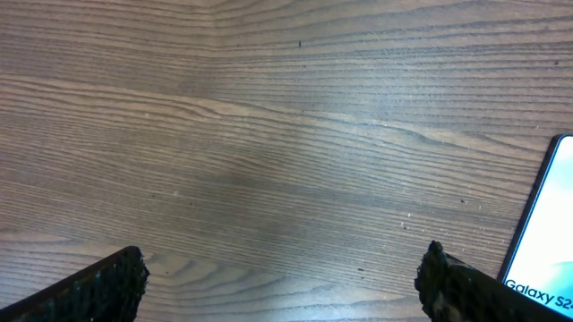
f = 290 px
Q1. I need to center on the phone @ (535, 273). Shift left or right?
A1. Right.

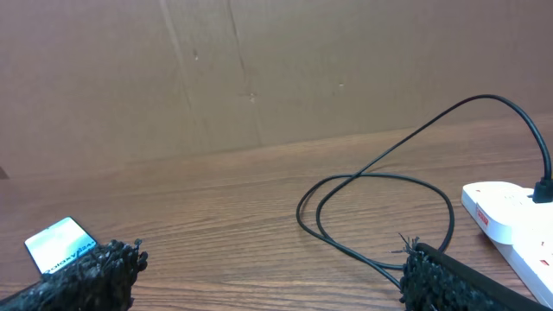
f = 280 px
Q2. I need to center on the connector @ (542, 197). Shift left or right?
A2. Right.

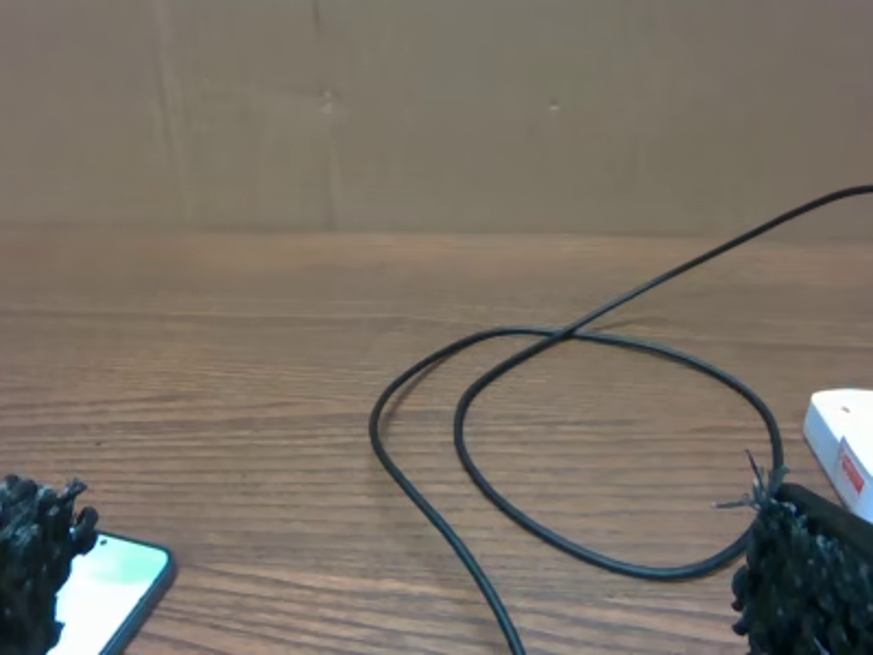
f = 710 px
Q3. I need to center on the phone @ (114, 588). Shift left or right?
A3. Left.

